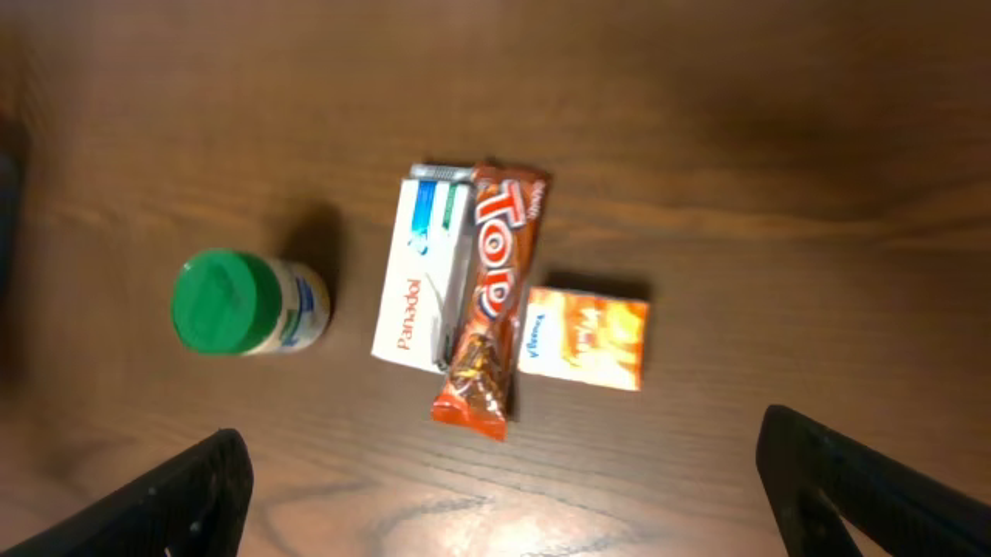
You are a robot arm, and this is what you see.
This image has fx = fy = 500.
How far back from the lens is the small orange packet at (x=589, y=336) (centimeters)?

Estimated at 30.2 centimeters.

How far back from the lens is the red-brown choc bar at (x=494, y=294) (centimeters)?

Estimated at 32.1 centimeters.

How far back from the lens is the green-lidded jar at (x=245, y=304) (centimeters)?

Estimated at 30.5 centimeters.

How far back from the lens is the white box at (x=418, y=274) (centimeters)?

Estimated at 33.4 centimeters.

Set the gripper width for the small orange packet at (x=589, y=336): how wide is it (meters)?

0.071 meters

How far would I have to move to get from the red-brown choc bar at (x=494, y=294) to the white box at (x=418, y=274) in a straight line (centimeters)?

Somewhere around 5.4 centimeters.

